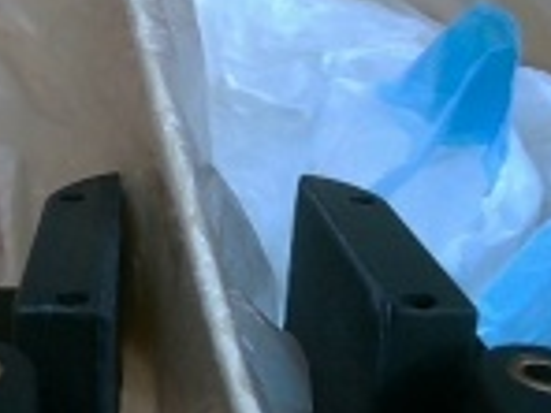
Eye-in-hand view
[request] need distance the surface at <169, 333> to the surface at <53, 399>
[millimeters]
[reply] Approx. 19 mm.
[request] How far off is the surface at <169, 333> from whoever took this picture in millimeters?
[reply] Approx. 91 mm.
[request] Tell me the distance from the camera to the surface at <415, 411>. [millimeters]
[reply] Approx. 80 mm.
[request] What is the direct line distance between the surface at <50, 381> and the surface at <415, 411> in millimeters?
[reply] Approx. 35 mm.
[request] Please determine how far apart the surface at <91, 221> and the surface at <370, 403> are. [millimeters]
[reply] Approx. 36 mm.
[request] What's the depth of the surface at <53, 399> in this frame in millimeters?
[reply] Approx. 74 mm.
